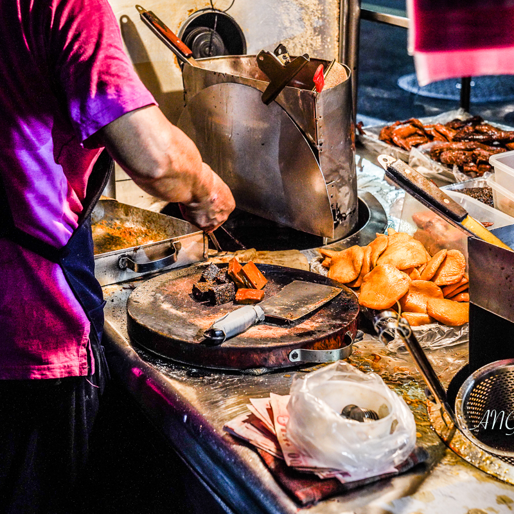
Q1. Let me know the depth of the perforated metal strainer @ (503, 405).
(A) 1.4 feet (B) 4.5 feet (C) 0.8 feet (D) 2.5 feet
A1. B

